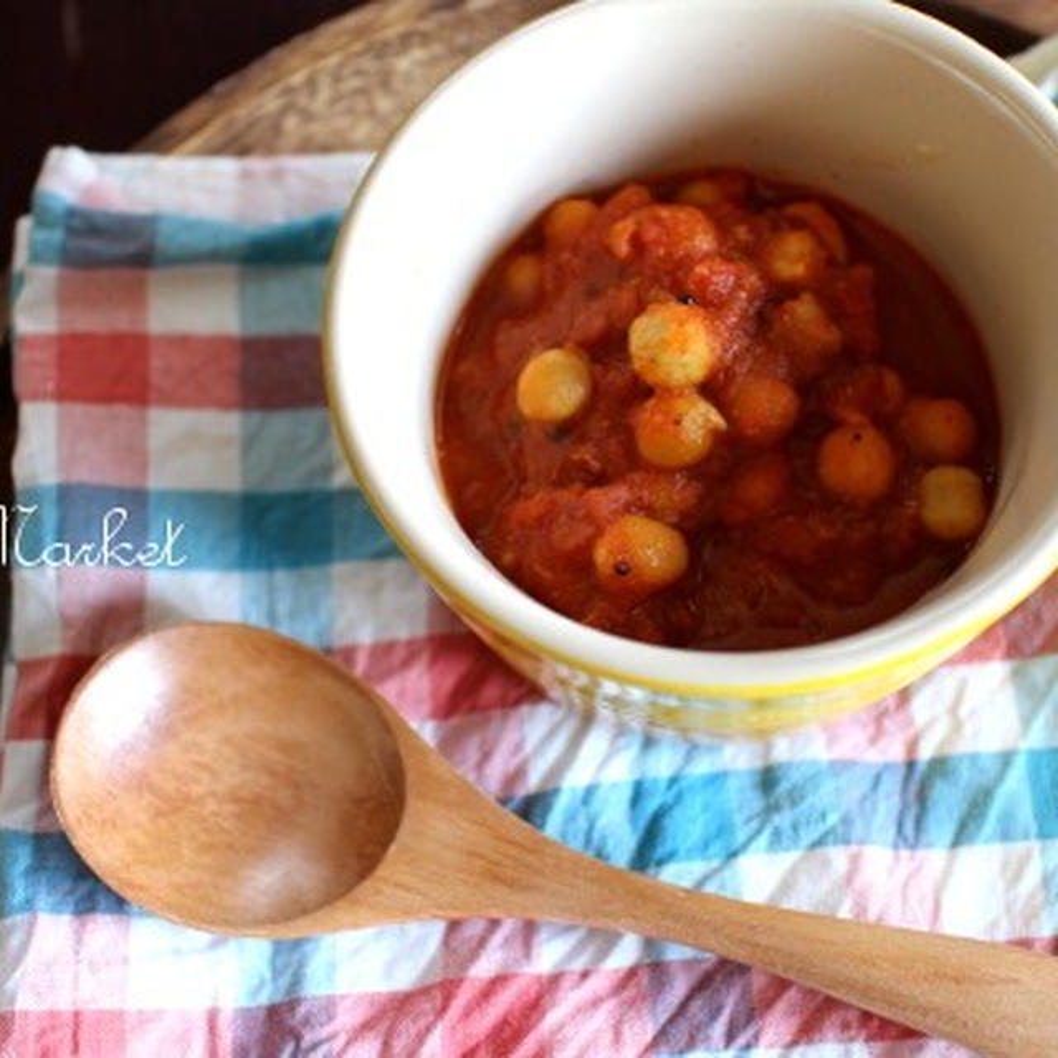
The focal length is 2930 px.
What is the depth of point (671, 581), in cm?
36.9
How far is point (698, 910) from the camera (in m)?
0.378
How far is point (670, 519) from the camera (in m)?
0.371
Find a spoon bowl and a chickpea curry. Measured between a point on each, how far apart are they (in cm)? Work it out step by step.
Spoon bowl: at (225, 777), depth ≈ 39.5 cm
Chickpea curry: at (714, 414), depth ≈ 37.0 cm
Gap in the image plane ≈ 8.0 cm
Depth gap = 39.5 - 37.0 = 2.5 cm
Distance = sqrt(gap in the image plane^2 + depth gap^2) = sqrt(8.0^2 + 2.5^2) = 8.4 cm
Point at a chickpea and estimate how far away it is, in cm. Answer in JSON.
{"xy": [638, 556], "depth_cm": 36.4}
